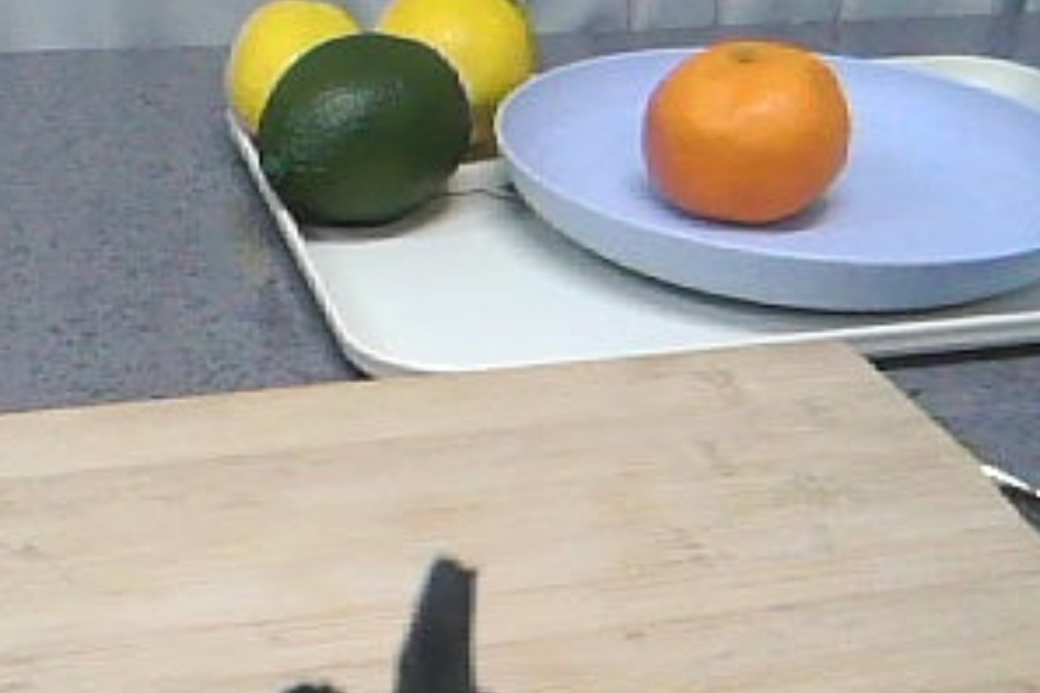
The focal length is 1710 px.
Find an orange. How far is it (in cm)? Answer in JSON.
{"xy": [747, 124], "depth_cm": 59.4}
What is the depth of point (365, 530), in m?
0.426
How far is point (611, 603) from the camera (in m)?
0.403
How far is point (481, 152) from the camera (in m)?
0.699
